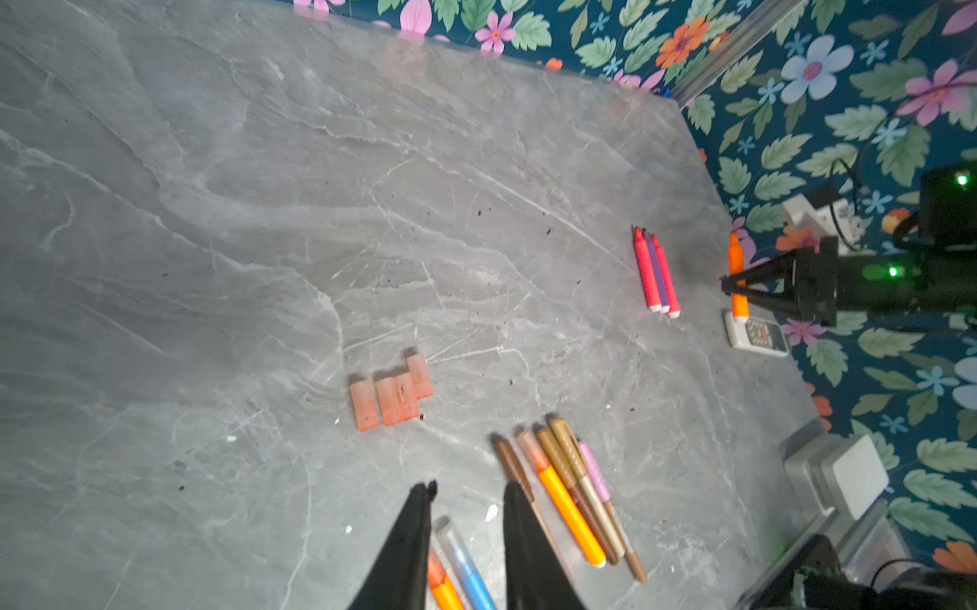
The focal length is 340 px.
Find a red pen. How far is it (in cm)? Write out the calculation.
Location: (642, 250)
Edge pixels: (637, 227), (655, 310)
Size in the image = sqrt((655 - 637)^2 + (310 - 227)^2) = 85 px
Physical size: about 12.0 cm
Distance from the camera = focal length * physical size / size in the image = 340 * 12.0 / 85 = 48.0 cm
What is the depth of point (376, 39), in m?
0.416
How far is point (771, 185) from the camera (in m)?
0.645
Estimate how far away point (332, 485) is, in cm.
25.6
